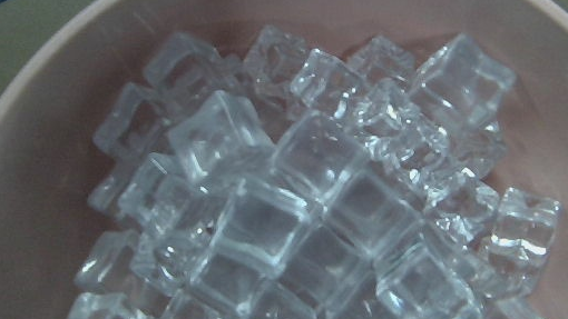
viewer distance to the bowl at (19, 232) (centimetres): 15
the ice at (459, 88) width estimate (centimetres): 3
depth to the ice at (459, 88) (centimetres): 17
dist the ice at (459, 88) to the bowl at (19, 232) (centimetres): 14
